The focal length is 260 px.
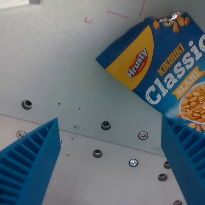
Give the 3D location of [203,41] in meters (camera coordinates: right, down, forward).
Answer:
(0.139, -0.084, 0.356)

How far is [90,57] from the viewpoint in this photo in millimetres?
409

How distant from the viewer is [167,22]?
35.9cm

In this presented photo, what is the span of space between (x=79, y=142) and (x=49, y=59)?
15.7 cm

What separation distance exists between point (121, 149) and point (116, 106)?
8.5 centimetres

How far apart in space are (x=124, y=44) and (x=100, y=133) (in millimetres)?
169

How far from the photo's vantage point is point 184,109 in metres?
0.406

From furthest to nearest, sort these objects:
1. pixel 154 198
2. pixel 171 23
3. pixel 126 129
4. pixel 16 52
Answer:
pixel 154 198 → pixel 126 129 → pixel 16 52 → pixel 171 23

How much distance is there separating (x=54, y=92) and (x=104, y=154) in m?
0.146

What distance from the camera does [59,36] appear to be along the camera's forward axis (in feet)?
1.309

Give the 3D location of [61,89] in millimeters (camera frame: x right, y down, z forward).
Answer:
(-68, -22, 431)

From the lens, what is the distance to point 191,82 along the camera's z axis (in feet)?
1.254

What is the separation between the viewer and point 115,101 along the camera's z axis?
0.436 m

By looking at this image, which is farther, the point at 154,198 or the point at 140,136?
the point at 154,198

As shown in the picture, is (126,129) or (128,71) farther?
(126,129)

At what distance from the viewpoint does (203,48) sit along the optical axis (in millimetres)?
359

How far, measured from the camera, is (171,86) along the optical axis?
38.7 centimetres

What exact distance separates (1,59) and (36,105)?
0.300 feet

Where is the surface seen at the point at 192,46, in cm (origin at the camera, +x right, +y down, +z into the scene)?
(12.5, -7.8, 36.1)

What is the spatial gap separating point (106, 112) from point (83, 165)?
0.117 m

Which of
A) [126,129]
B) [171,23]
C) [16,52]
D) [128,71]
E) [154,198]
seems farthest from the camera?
[154,198]

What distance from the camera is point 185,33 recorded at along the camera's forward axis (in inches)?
14.02

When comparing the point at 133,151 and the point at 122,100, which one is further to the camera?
the point at 133,151
